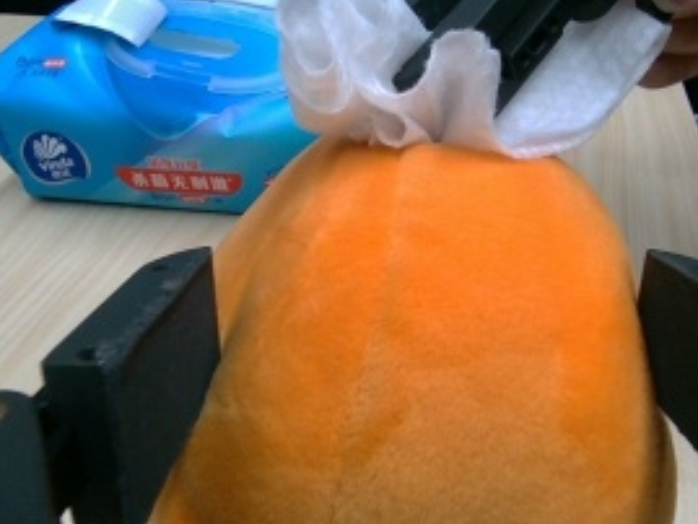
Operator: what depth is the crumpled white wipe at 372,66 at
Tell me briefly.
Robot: It's about 10.6 centimeters away.
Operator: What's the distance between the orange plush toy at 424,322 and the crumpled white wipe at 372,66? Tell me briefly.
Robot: About 5.4 centimeters, straight-line.
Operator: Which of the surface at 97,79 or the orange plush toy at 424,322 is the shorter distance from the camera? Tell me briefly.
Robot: That's the orange plush toy at 424,322.
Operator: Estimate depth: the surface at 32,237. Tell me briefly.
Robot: It's 27.9 centimeters away.
